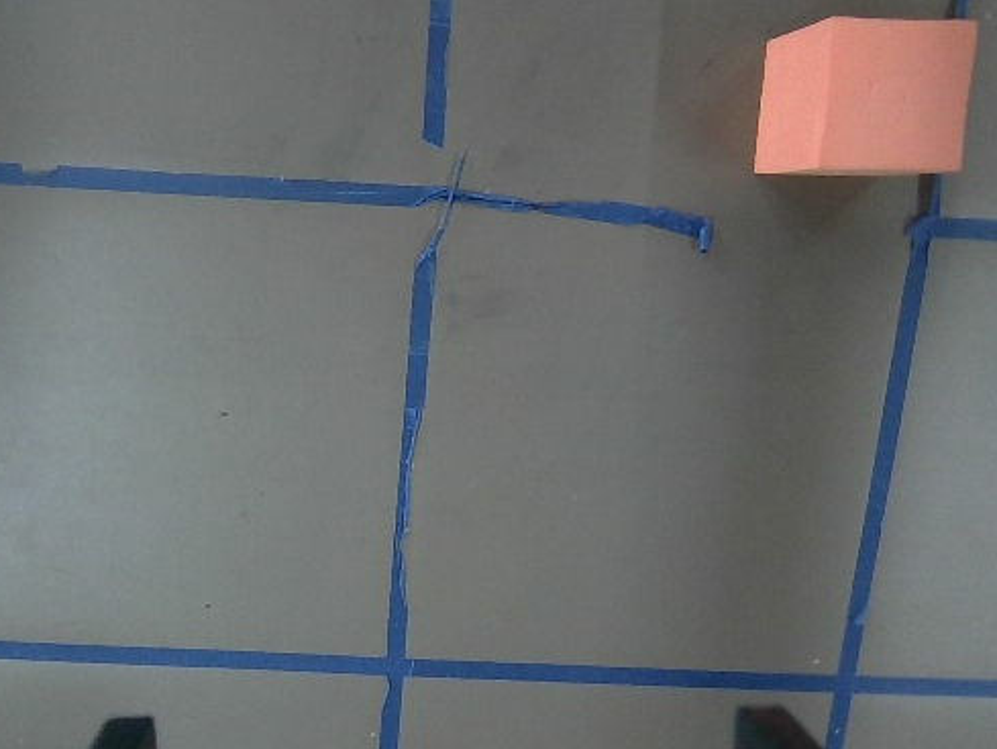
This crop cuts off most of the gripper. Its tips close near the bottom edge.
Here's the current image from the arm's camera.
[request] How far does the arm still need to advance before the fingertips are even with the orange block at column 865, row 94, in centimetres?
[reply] 23.7
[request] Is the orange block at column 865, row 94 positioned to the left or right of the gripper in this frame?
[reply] right
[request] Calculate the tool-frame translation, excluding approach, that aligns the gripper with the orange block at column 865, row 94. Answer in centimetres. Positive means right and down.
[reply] (18.5, -15.4)
